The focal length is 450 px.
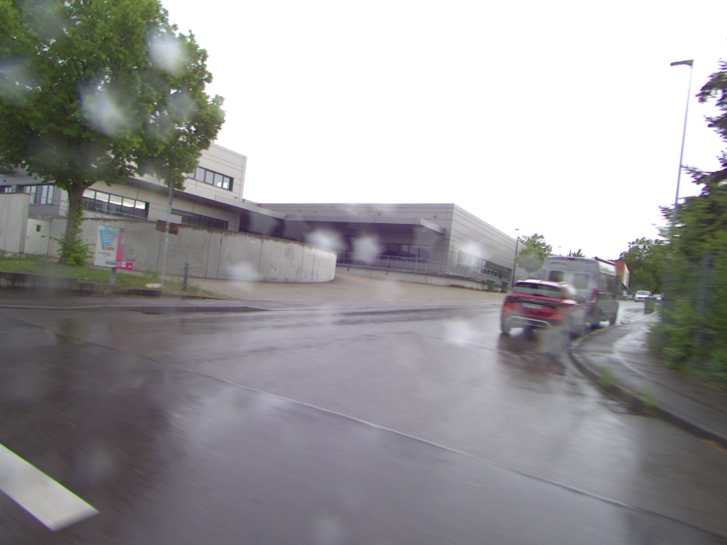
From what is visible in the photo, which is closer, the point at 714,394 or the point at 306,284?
the point at 714,394

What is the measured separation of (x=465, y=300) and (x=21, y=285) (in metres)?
21.7

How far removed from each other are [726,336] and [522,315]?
176 inches

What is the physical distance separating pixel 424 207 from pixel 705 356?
34.6m

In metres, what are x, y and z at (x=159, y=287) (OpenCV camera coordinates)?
(-5.66, 0.41, 12.24)

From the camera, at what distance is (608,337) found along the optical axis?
1384cm

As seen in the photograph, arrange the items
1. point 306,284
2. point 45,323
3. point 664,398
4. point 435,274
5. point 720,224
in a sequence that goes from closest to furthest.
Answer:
point 664,398 → point 45,323 → point 720,224 → point 306,284 → point 435,274

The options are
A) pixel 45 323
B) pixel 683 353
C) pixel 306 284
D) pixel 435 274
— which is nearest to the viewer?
pixel 45 323

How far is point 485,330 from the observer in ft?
41.9

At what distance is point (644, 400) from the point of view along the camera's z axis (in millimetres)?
6302

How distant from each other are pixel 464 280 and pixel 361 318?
26.3 meters

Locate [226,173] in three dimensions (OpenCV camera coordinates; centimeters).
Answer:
(-1263, -881, 4131)

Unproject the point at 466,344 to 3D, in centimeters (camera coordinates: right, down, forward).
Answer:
(234, 156, 1022)

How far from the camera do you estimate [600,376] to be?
24.8 ft

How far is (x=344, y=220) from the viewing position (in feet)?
133

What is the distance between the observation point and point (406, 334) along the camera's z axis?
1057 centimetres

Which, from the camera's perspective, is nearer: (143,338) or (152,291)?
(143,338)

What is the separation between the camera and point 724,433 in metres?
5.16

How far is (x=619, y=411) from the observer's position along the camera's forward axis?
19.9ft

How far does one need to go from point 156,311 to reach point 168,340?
11.1 ft

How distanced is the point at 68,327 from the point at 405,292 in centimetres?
2026

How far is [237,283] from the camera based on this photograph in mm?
20676
